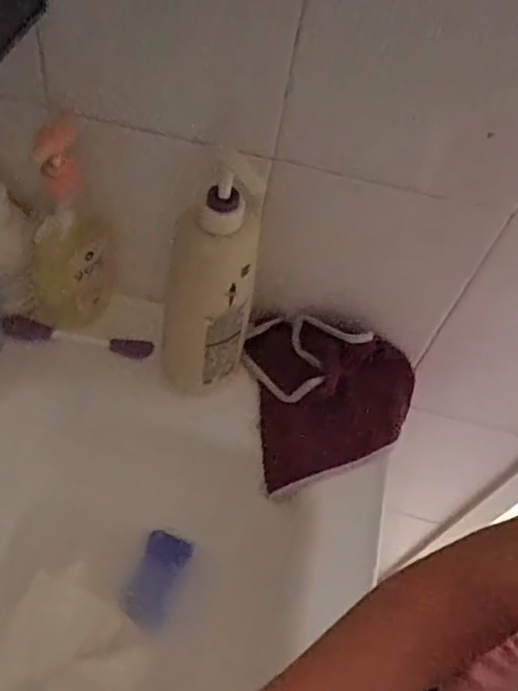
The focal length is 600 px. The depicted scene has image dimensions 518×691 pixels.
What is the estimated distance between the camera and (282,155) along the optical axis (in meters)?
0.500

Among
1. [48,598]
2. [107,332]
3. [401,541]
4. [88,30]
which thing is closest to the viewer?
[88,30]

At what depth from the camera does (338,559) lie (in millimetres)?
621

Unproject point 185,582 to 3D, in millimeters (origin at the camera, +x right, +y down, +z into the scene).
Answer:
(-75, 242, 609)

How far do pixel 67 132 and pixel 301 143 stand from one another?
8.33 inches

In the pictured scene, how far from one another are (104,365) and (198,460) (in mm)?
139

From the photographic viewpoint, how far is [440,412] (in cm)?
74.4

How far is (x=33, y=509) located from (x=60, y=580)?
7.4 centimetres

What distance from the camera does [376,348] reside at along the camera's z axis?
2.049 feet

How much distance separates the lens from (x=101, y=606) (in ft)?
1.909

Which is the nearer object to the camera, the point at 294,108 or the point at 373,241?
the point at 294,108

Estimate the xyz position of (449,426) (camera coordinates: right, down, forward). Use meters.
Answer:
(0.234, 0.101, 0.765)

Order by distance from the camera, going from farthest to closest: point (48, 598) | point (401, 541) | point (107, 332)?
point (401, 541)
point (107, 332)
point (48, 598)

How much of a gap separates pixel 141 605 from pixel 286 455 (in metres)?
0.211

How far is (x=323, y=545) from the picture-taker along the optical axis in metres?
0.624

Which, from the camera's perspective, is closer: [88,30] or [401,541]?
[88,30]

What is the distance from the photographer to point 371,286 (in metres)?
0.625

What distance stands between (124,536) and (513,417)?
0.458 metres

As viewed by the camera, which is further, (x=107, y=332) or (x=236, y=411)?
(x=107, y=332)

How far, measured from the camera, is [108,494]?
0.605 meters

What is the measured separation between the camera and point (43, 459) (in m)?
0.587

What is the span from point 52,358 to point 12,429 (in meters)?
0.081

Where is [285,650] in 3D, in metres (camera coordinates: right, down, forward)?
(0.026, 0.301, 0.597)
